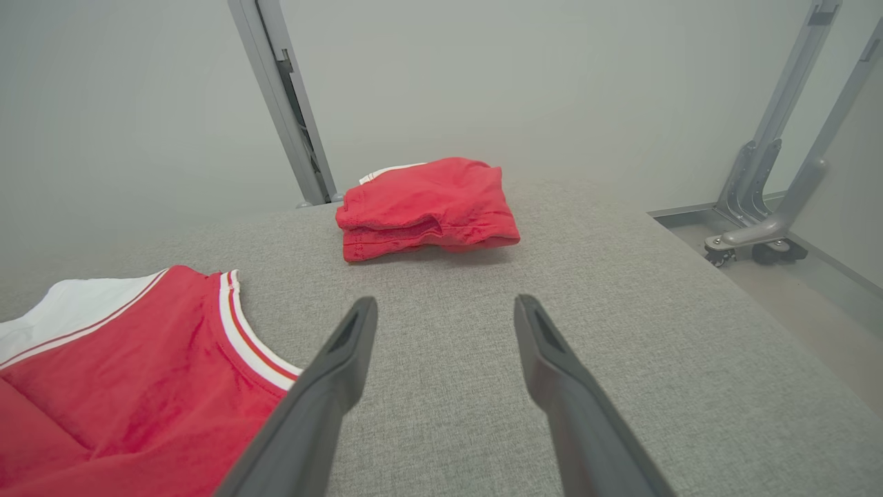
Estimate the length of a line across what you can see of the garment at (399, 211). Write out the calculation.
Real span ≈ 13.9 cm
Opposite edges: (337, 220), (504, 198)
Apparent span = √((504 - 337)² + (220 - 198)²) = 168 px
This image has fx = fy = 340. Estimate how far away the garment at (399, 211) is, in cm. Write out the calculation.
Depth = focal length · real span / apparent span = 340 · 13.9 / 168 = 28.1 cm
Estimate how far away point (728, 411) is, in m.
0.186
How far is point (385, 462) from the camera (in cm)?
17.6
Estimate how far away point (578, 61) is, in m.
0.638
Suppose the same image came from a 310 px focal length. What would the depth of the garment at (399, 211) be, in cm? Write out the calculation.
Depth = focal length · real span / apparent span = 310 · 13.9 / 168 = 25.6 cm
